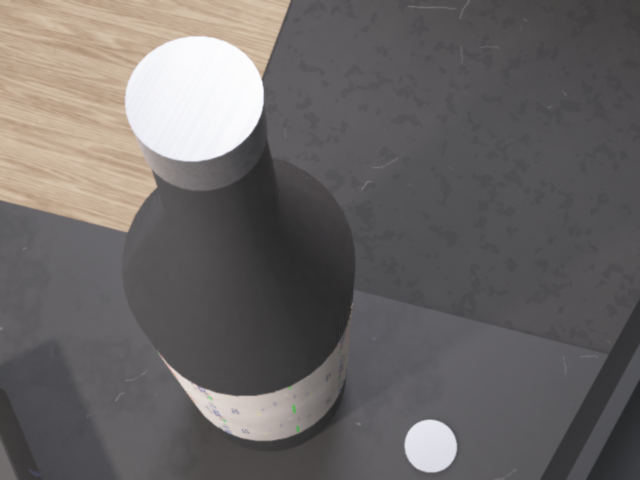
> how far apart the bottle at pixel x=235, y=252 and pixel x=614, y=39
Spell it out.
Thirty-seven centimetres.
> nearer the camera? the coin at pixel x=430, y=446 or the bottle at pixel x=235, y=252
The bottle.
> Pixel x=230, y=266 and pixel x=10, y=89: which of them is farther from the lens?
Pixel x=10, y=89.
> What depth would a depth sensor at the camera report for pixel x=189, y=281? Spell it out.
Twenty-nine centimetres.
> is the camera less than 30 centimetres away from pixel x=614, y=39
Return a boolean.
False
